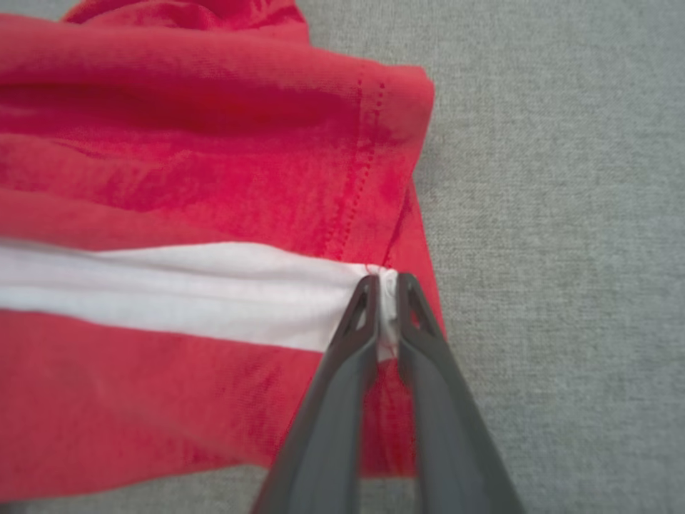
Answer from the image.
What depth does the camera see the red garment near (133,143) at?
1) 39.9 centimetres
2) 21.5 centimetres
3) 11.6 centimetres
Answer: 3) 11.6 centimetres
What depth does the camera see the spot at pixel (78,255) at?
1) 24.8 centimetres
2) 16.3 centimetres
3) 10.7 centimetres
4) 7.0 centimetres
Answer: 3) 10.7 centimetres
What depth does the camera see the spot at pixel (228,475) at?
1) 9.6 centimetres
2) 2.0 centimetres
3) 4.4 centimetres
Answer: 1) 9.6 centimetres
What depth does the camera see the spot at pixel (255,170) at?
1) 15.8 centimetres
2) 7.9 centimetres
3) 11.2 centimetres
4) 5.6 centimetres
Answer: 3) 11.2 centimetres
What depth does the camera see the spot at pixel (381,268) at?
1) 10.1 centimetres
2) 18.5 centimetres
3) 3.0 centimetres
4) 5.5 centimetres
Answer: 1) 10.1 centimetres
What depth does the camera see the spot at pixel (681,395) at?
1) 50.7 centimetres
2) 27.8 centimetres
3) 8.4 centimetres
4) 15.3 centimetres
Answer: 3) 8.4 centimetres
